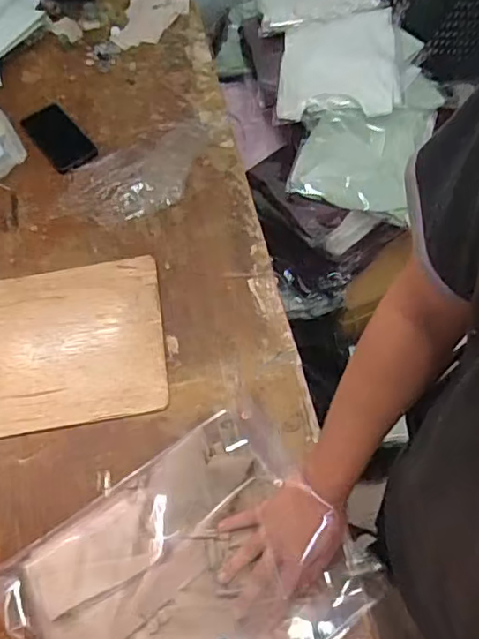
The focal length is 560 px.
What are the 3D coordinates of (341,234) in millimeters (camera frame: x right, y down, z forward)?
(223, -185, 1236)

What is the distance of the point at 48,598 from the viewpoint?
60.8 cm

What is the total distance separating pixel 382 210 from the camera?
122.8 centimetres

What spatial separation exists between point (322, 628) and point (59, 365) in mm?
459

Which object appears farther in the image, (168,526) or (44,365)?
(44,365)

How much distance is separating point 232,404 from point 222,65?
1.02 meters

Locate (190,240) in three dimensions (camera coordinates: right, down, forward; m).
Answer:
(-0.076, -0.121, 0.866)

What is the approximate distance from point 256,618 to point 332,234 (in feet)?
2.70

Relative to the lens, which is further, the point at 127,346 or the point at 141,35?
the point at 141,35

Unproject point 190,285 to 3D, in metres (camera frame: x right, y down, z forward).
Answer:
(-0.071, -0.050, 0.827)

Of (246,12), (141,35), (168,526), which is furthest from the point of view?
(246,12)

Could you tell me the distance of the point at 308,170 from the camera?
49.04 inches

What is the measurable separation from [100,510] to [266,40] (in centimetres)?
111.2

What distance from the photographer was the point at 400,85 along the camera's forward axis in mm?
1298

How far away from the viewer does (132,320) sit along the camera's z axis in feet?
2.62

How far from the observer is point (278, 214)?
3.957 feet

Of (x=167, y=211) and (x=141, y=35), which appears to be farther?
(x=141, y=35)

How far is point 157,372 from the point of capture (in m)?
0.76

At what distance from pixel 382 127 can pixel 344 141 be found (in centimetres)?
8.7

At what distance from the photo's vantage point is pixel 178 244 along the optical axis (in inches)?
33.95

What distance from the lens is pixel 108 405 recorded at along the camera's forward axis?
0.73 meters

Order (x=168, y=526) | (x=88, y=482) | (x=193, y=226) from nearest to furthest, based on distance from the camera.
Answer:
(x=168, y=526), (x=88, y=482), (x=193, y=226)

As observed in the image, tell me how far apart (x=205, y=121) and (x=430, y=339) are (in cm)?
66.5
